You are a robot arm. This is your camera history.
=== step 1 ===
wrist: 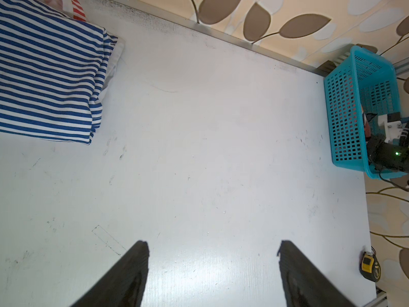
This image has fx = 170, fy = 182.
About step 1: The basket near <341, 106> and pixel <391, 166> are 8 in apart.
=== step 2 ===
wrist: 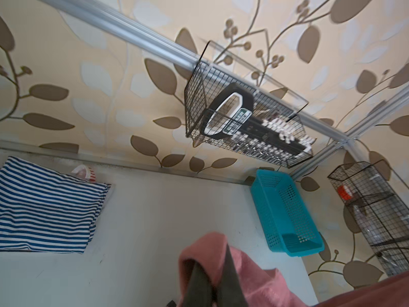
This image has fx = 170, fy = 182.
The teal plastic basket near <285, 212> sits 34 in from the camera.
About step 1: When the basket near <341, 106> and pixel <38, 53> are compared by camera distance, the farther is the basket near <341, 106>.
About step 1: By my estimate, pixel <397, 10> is 14 in from the camera.
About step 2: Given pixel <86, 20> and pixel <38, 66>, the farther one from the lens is pixel <38, 66>.
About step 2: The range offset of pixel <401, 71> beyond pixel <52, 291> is 5 in.
